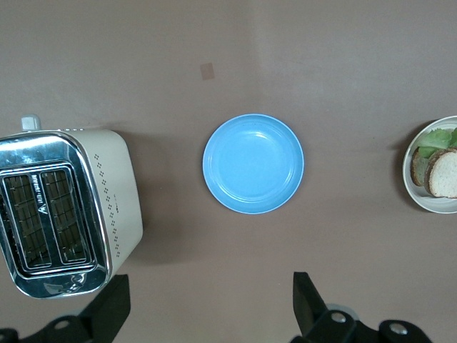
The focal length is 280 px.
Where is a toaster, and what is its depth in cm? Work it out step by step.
Pixel: (72, 224)
Edges: (71, 129), (71, 295)
Size in the image = 295 − 129 = 166 px
Physical size ≈ 24.8 cm
Distance from the camera = focal length × physical size / size in the image = 280 × 24.8 / 166 = 41.8 cm
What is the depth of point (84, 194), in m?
0.388
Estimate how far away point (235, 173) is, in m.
0.557
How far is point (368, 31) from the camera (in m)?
0.523
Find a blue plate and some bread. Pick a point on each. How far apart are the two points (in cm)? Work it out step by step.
Blue plate: at (253, 156), depth ≈ 55.2 cm
Bread: at (440, 180), depth ≈ 51.1 cm
Offset across the image ≈ 34.9 cm
Depth offset = 55.2 − 51.1 = 4.1 cm
Total distance = √(offset across the image² + depth offset²) = √(34.9² + 4.1²) = 35.1 cm
